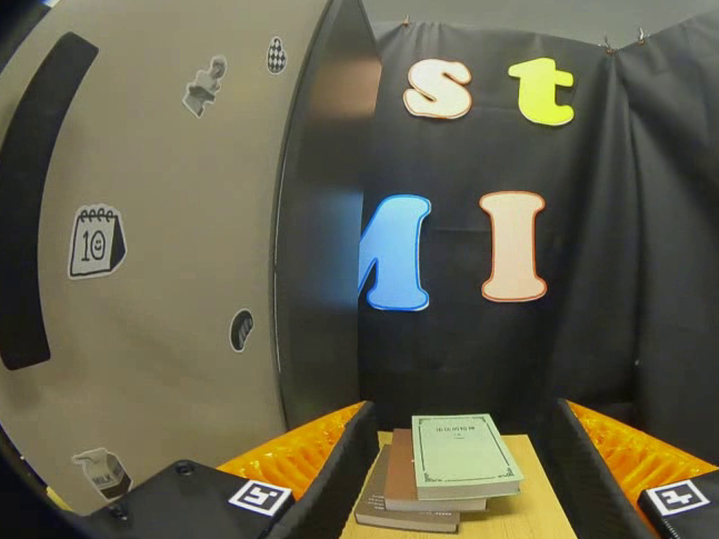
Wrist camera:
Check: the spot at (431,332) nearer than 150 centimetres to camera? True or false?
true
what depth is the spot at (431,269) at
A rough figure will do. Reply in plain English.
Its depth is about 79 centimetres.
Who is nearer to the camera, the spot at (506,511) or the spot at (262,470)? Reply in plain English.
The spot at (262,470) is nearer.
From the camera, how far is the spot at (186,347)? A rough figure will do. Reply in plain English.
It's roughly 25 centimetres from the lens.
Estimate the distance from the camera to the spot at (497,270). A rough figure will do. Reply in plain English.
Close to 77 centimetres.
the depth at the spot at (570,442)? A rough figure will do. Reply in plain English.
That's 10 centimetres.
